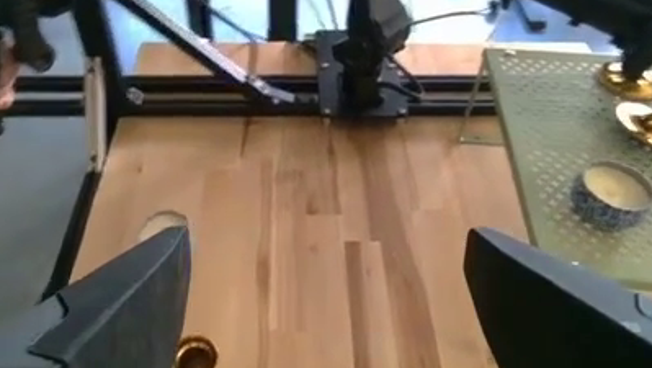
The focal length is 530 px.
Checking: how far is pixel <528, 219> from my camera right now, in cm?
I'd say 50.2 cm.
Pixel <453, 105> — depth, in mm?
Roughly 814 mm from the viewpoint.
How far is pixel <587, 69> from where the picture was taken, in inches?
It's about 25.6 in away.
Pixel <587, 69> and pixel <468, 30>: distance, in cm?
The distance is about 202.8 cm.
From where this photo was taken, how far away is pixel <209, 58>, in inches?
The camera is 27.8 in from pixel <209, 58>.
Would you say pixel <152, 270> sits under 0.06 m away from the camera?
no
